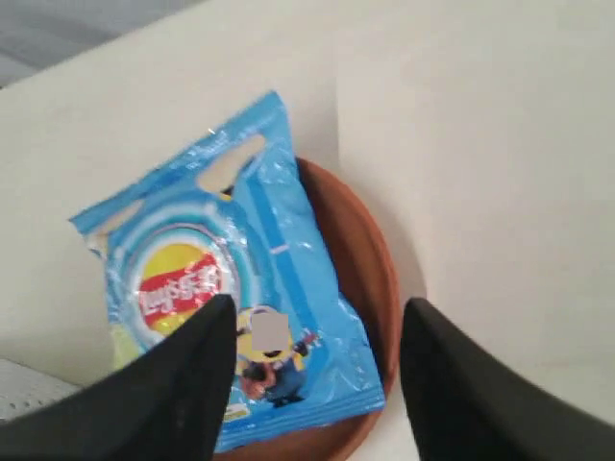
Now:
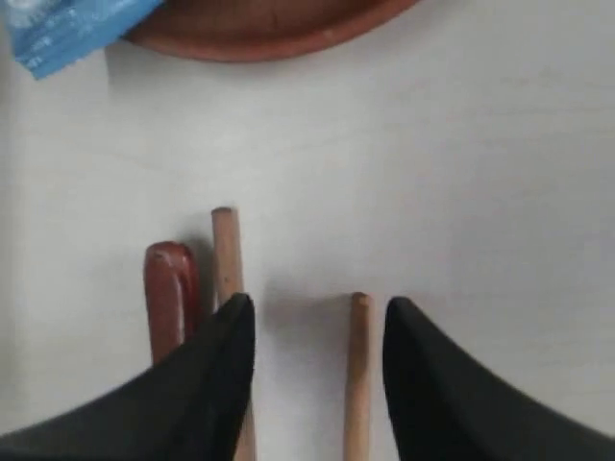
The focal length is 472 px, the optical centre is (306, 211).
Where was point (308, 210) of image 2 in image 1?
out of view
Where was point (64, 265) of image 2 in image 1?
out of view
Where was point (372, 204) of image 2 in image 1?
out of view
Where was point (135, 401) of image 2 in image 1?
on the gripper
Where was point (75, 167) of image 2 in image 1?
out of view
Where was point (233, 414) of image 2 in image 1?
on the gripper
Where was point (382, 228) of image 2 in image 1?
out of view
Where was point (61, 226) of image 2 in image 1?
out of view
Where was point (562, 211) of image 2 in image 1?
out of view
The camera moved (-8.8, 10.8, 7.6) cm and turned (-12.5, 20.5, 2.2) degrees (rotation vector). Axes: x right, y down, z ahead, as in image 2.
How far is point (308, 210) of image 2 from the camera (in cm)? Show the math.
In image 1: out of view, so can't triangulate
Estimated depth: about 13.6 cm
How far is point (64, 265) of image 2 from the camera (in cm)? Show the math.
In image 1: out of view, so can't triangulate
Estimated depth: about 14.9 cm
